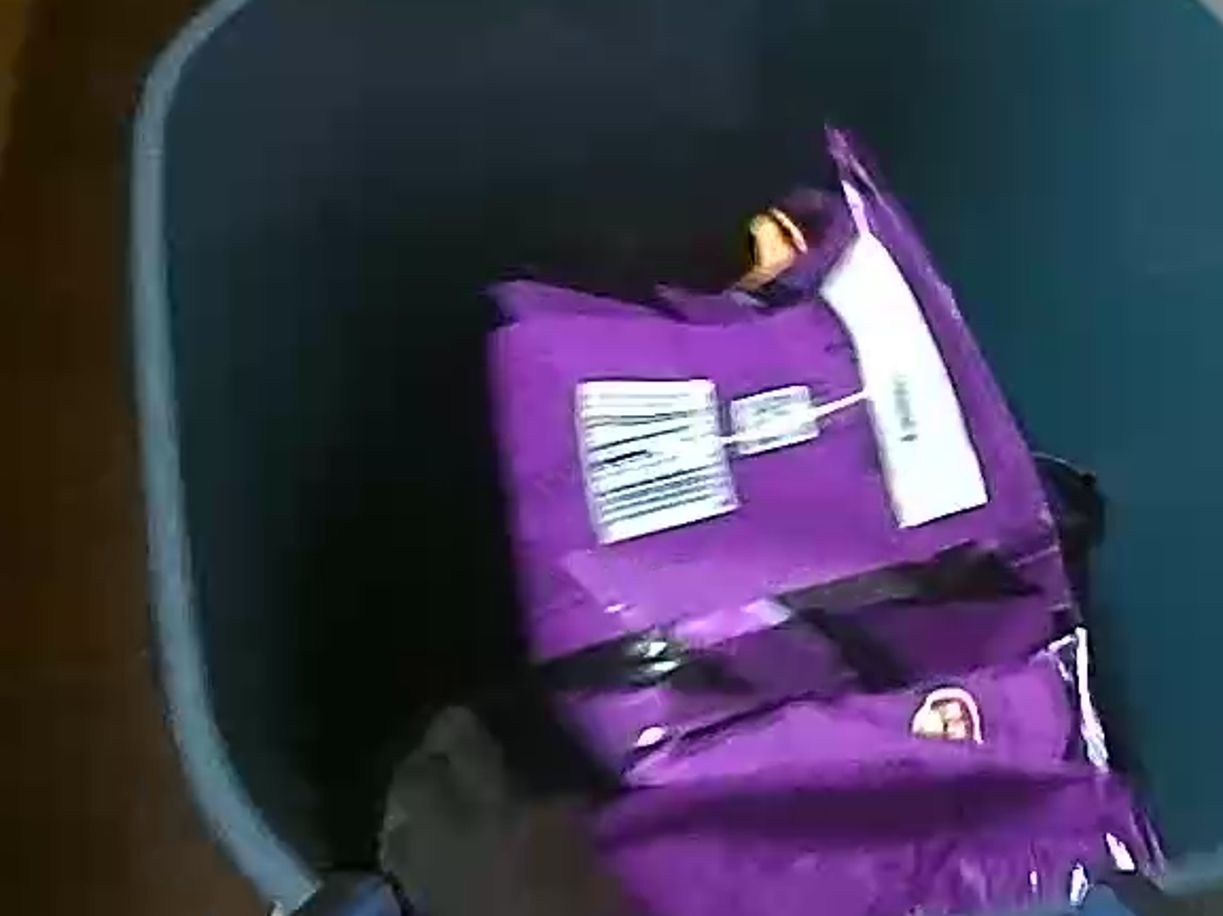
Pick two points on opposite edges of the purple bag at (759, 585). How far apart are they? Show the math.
True size ≈ 11.8 cm
Endpoints: (538, 665), (1042, 484)
Size in the image = √((1042 - 538)² + (665 - 484)²) = 536 px
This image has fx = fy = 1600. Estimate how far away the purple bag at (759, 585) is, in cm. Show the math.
Depth = focal length × true size / size in the image = 1600 × 11.8 / 536 = 35.2 cm
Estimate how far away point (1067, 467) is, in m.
0.40
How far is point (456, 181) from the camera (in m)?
0.34
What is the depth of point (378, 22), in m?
0.30
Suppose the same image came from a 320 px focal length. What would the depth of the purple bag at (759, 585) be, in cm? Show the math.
Depth = focal length × true size / size in the image = 320 × 11.8 / 536 = 7.0 cm
